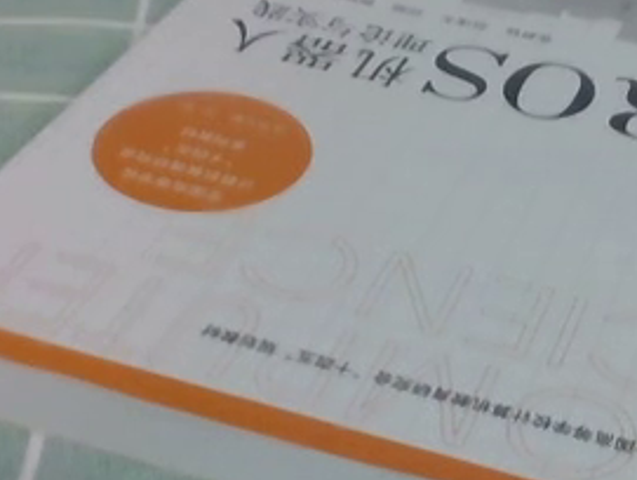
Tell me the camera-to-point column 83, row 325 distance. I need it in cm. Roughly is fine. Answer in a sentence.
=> It's roughly 30 cm from the lens.
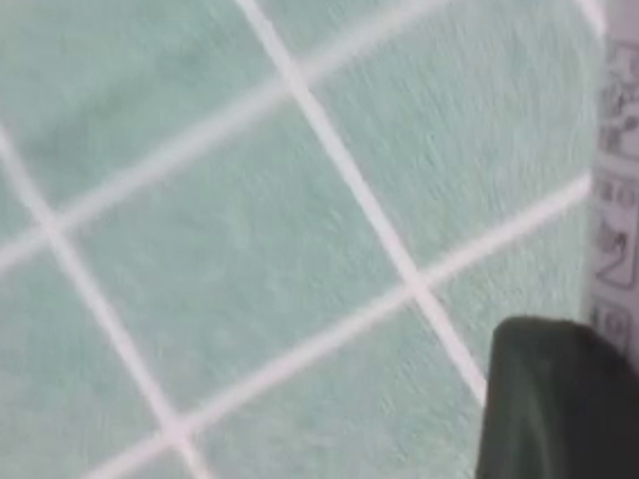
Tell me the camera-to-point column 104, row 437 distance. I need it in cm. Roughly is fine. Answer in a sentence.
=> It's roughly 23 cm from the lens.
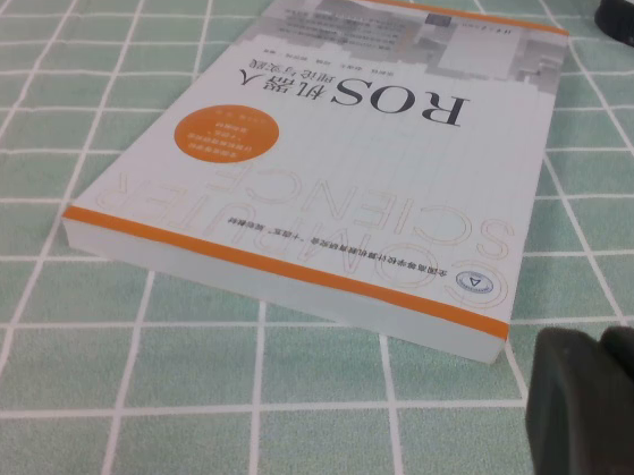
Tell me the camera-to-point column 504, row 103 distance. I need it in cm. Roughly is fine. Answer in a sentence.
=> It's roughly 38 cm from the lens.
